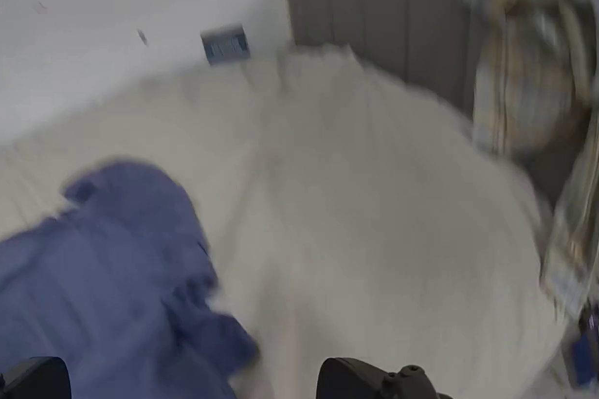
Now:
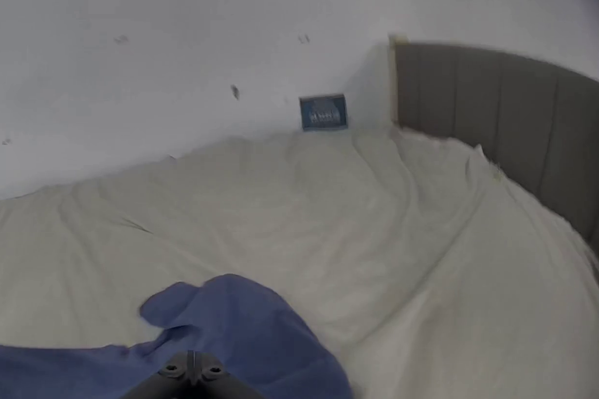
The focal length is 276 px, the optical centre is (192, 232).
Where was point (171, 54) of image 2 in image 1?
[83, 14]
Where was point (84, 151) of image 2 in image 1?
[20, 110]
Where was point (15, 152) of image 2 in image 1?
out of view
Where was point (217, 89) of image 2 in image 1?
[127, 37]
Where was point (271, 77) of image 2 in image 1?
[174, 20]
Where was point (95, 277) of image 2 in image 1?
[33, 188]
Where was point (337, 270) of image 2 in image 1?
[197, 143]
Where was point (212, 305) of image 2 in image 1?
[105, 175]
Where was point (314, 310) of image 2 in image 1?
[175, 167]
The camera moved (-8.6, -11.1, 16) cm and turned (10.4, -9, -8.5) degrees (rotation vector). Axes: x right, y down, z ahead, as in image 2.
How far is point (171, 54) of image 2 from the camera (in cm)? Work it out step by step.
Same point in image 1: (83, 14)
Lens distortion: too large to triangulate
Estimated depth: about 80.8 cm
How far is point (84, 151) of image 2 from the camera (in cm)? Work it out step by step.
Same point in image 1: (20, 110)
Lens distortion: too large to triangulate
Estimated depth: about 101.5 cm
